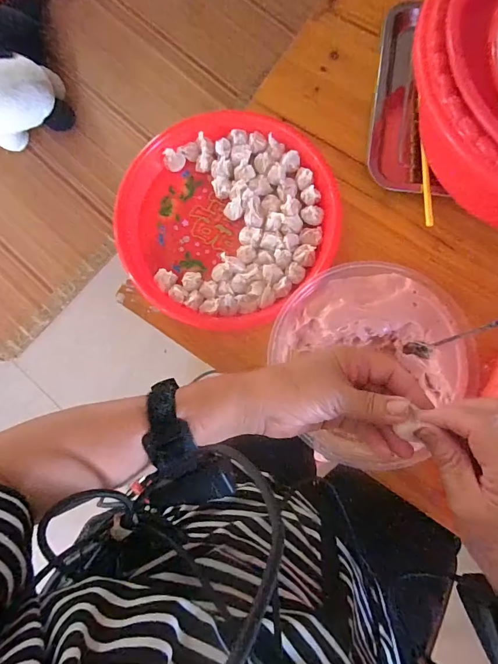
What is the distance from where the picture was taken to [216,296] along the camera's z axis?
0.49 metres

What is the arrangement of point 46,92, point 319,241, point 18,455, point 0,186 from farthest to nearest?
1. point 0,186
2. point 46,92
3. point 319,241
4. point 18,455

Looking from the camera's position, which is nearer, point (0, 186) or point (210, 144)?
point (210, 144)

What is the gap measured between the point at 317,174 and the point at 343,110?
4.34 inches

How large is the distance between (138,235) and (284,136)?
9.16 inches

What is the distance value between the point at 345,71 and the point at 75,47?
1.17 m

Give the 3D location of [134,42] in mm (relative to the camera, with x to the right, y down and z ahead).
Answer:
(-389, -981, 1313)

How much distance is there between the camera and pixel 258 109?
0.52 metres

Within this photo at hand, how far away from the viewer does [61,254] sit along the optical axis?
1.15 meters

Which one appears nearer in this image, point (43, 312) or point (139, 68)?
point (43, 312)

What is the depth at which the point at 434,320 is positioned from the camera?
1.470 feet

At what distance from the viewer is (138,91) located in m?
1.26

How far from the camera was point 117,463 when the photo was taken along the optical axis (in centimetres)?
29.4

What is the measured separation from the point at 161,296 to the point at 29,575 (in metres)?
0.32

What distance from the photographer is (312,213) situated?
1.614 ft

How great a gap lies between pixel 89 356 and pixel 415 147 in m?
0.99

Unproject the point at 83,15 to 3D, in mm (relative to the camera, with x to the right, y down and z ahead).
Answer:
(-563, -1078, 1318)

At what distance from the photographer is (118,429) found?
0.30 m

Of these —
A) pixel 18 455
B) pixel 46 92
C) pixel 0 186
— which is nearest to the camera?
pixel 18 455

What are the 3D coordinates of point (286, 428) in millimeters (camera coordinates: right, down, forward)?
(31, 79, 315)

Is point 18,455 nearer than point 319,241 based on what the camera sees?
Yes

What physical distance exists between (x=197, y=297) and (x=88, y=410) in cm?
22.9

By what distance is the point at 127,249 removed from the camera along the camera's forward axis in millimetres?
502
